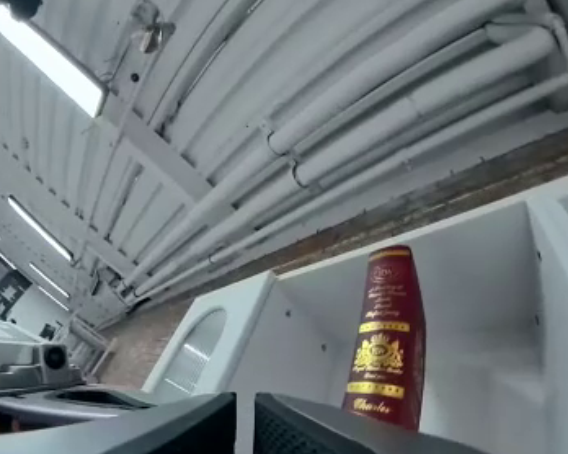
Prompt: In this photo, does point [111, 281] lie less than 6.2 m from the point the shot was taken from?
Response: yes

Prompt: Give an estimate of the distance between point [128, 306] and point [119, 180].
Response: 1.98 m

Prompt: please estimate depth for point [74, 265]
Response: 2.67 m

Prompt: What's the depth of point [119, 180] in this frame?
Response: 1.89 m

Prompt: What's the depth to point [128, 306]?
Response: 2.89 m

